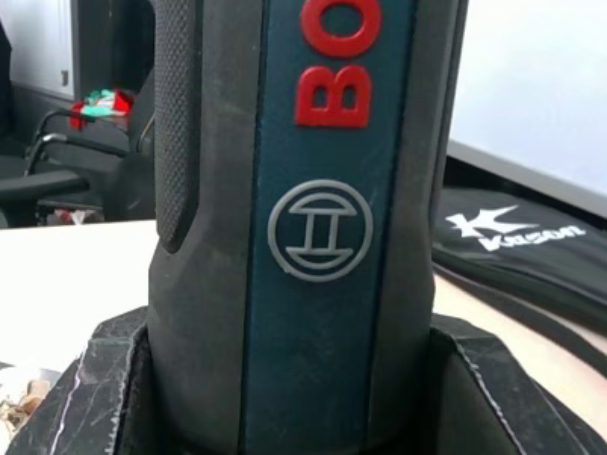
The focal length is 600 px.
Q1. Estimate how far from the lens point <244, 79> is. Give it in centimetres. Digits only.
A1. 6.2

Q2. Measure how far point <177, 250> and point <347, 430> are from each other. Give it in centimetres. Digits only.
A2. 3.0

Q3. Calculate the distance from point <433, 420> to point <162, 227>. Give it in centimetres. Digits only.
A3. 4.3

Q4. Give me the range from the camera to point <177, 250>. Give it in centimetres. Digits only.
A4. 6.7

